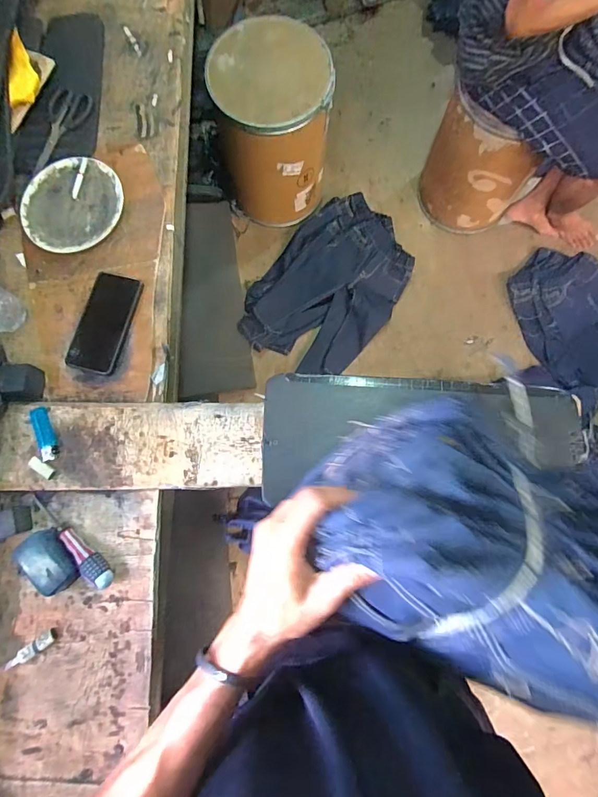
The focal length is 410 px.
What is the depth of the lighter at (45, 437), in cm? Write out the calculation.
Opposite edges: (37, 407), (52, 460)
True size across the view ~ 8.4 cm
Apparent size = sqrt((52 - 37)**2 + (460 - 407)**2) = 55 px
Distance from the camera = focal length * true size / apparent size = 410 * 8.4 / 55 = 62.6 cm
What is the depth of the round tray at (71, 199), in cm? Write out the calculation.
Opposite edges: (19, 205), (123, 205)
True size across the view ~ 17.6 cm
Apparent size = 123 - 19 = 104 px
Distance from the camera = focal length * true size / apparent size = 410 * 17.6 / 104 = 69.4 cm
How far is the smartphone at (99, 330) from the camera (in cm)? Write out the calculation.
Opposite edges: (122, 276), (87, 372)
True size across the view ~ 16.4 cm
Apparent size = sqrt((122 - 87)**2 + (372 - 276)**2) = 102 px
Distance from the camera = focal length * true size / apparent size = 410 * 16.4 / 102 = 65.9 cm
